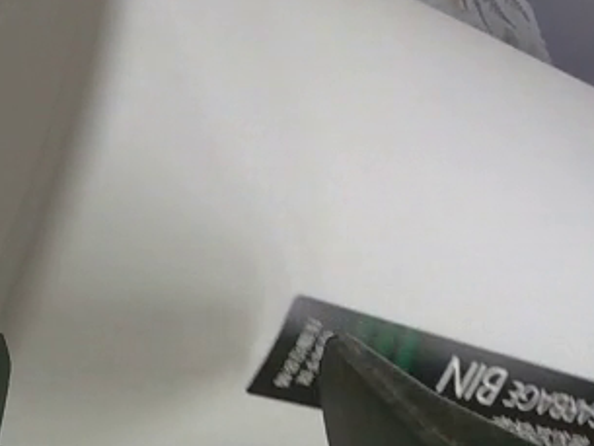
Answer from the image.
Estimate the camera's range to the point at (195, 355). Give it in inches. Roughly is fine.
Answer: 6in.
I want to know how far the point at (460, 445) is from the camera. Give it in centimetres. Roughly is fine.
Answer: 9cm.
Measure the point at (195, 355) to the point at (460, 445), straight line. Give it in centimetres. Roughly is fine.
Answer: 8cm.
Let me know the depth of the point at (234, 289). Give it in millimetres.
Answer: 155mm.
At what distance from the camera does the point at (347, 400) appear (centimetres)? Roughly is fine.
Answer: 13cm.
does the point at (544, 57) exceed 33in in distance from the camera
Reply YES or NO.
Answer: NO.
